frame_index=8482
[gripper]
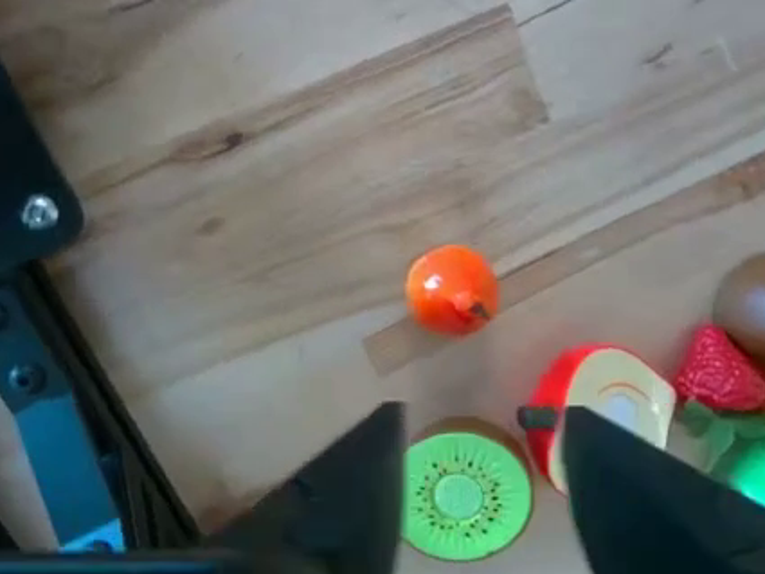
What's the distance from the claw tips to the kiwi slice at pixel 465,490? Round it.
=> The kiwi slice at pixel 465,490 is located 9 centimeters from the end effector's fingertips.
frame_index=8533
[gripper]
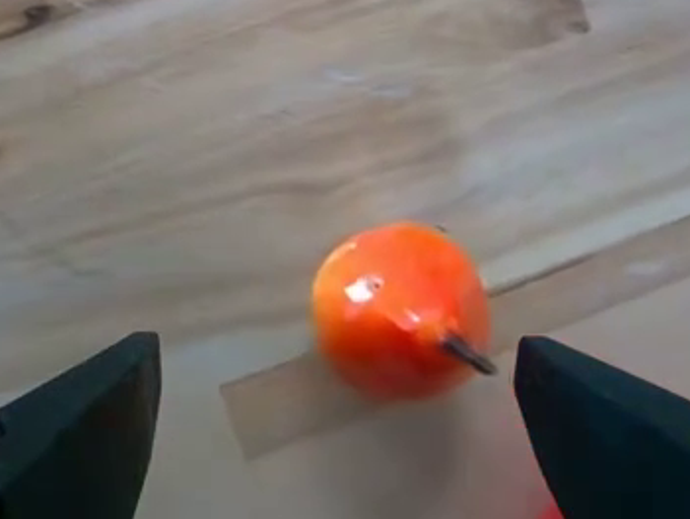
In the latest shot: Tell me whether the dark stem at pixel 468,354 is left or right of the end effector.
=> Aligning the TCP with the dark stem at pixel 468,354 requires a shift to the right.
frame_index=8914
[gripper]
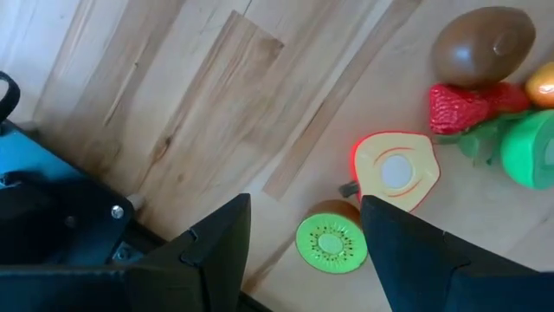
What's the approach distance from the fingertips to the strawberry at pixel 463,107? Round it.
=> To be level with the strawberry at pixel 463,107, the gripper must still advance 7 centimeters.
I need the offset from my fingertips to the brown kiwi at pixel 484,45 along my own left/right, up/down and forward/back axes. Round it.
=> For the tool tip to get to the brown kiwi at pixel 484,45, move it 11 centimeters right, 6 centimeters up and 7 centimeters forward.
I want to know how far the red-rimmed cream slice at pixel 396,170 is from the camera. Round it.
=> The distance between the lens and the red-rimmed cream slice at pixel 396,170 is 18 centimeters.
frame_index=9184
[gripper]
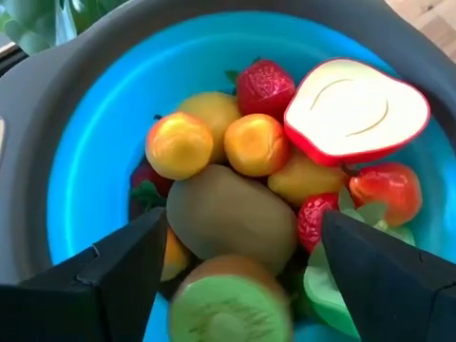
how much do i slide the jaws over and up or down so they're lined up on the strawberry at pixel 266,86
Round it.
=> For a straight-on approach to the strawberry at pixel 266,86, shift the end effector 2 centimeters right and 4 centimeters up.
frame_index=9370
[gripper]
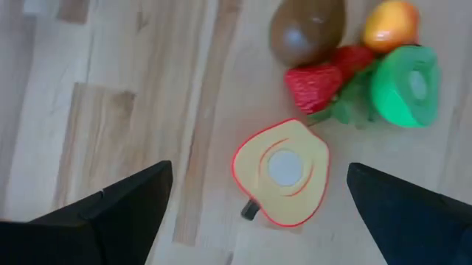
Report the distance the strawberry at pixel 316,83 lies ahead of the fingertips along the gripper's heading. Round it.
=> The forward distance from the fingertips along the tool axis to the strawberry at pixel 316,83 is 4 centimeters.
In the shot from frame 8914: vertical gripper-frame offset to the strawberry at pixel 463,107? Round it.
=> The gripper's vertical error to the strawberry at pixel 463,107, expressed in its own frame, is 3 centimeters up.
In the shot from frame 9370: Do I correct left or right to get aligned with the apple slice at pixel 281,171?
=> To bring the tool in line with the apple slice at pixel 281,171, nudge it right.
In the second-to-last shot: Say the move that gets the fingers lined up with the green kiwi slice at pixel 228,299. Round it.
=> For a straight-on approach to the green kiwi slice at pixel 228,299, shift the end effector 1 centimeter left and 3 centimeters down.
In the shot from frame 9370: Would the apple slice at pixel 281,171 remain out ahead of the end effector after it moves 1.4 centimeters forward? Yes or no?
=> yes
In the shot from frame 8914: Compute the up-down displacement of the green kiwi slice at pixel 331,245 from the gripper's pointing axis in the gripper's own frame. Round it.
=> In the tool frame, the green kiwi slice at pixel 331,245's up/down displacement from the approach line is 6 centimeters down.
